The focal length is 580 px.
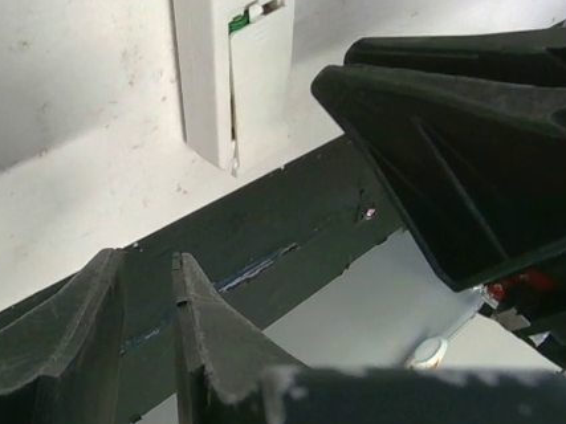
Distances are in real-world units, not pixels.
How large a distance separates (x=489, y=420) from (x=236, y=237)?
0.821 ft

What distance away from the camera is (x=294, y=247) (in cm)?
33.5

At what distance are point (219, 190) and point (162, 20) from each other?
92 mm

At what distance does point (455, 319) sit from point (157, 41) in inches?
30.87

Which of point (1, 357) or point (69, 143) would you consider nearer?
point (1, 357)

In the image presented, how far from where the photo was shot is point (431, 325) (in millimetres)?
768

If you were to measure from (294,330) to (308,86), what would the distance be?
0.211m

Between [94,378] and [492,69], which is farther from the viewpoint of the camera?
[492,69]

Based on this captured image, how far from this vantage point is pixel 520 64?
0.580 ft

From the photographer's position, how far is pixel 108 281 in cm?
11.2

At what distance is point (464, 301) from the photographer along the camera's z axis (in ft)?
2.813

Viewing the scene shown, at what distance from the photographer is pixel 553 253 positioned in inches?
6.39

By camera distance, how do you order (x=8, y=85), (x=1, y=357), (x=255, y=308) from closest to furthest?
1. (x=1, y=357)
2. (x=8, y=85)
3. (x=255, y=308)

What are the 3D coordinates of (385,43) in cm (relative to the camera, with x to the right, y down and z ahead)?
(3.2, -5.5, 19.6)

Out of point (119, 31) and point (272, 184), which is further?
point (272, 184)

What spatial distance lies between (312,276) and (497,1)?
0.645 ft

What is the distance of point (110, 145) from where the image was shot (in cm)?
18.5

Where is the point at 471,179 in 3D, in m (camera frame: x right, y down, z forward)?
(0.053, -0.010, 0.180)

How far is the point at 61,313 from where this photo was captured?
0.094m

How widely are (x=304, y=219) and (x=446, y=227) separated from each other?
140 millimetres

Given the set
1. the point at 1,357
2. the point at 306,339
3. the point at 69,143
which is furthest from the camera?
the point at 306,339

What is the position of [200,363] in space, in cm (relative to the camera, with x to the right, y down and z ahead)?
(-1.1, 2.0, 7.7)

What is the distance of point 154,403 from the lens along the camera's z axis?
312 millimetres
